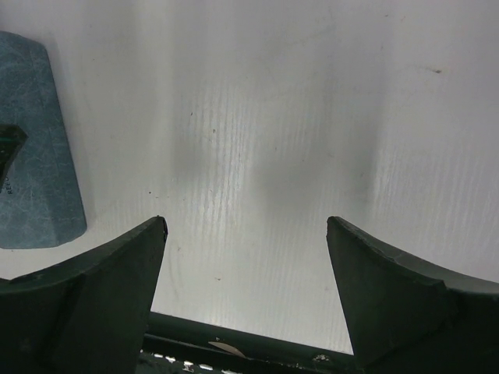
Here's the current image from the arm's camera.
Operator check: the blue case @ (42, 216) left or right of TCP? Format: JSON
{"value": "left"}
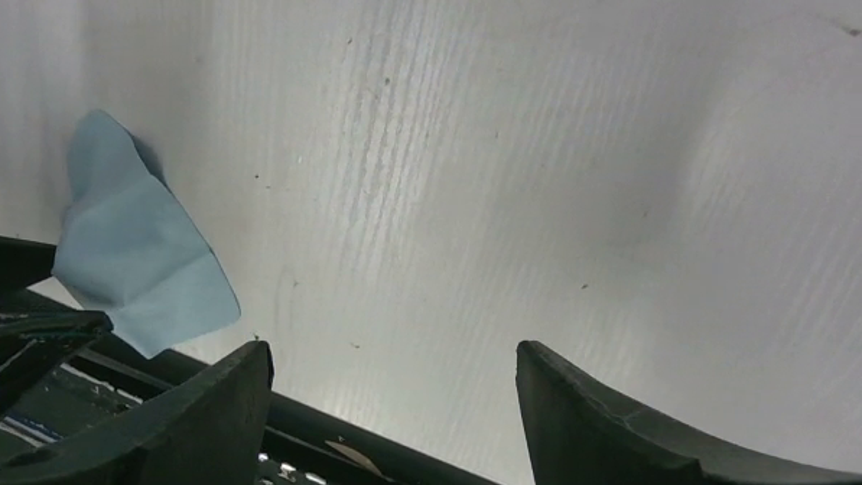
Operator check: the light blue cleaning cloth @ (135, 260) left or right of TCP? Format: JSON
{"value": "left"}
